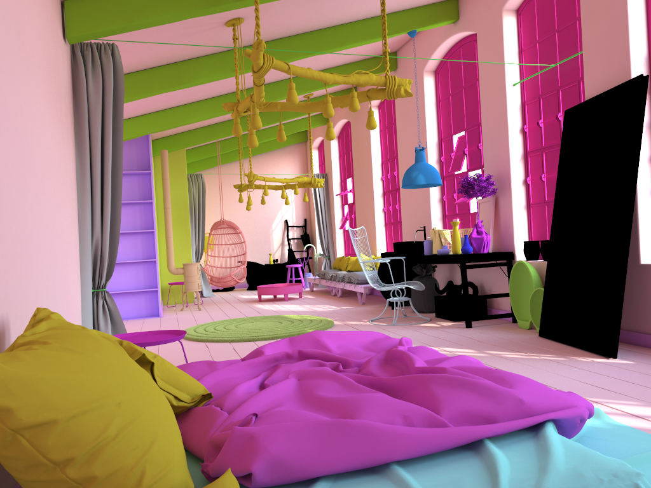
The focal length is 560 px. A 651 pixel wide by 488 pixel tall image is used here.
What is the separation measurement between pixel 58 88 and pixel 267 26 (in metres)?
2.88

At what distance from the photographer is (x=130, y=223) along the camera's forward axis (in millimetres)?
9106

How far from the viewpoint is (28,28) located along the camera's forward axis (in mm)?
3026

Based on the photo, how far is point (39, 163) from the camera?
3110mm

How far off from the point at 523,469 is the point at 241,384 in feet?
3.95

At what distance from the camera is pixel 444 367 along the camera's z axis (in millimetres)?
2393

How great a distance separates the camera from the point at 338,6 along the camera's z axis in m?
6.23

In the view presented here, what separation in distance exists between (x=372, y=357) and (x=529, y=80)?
484 cm

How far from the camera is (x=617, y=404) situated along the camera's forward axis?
3.24 meters

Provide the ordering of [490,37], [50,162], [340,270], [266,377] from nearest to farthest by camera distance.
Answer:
1. [266,377]
2. [50,162]
3. [490,37]
4. [340,270]

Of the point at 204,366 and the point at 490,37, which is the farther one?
the point at 490,37

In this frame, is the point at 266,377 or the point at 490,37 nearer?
the point at 266,377

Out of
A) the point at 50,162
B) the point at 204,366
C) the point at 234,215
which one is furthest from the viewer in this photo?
the point at 234,215

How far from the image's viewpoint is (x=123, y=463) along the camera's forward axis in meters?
1.55

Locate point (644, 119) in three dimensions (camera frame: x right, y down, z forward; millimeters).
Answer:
(2703, -1109, 4780)

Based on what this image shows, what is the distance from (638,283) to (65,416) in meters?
4.71

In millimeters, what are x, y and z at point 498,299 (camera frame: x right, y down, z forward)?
(2096, 596, 6846)

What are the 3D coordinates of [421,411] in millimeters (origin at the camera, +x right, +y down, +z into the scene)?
(356, 599, 2098)

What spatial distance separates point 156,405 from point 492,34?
20.5 feet

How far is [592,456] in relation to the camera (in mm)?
1988

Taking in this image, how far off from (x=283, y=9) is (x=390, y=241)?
5570mm

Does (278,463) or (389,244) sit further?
(389,244)

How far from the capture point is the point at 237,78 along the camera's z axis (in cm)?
566
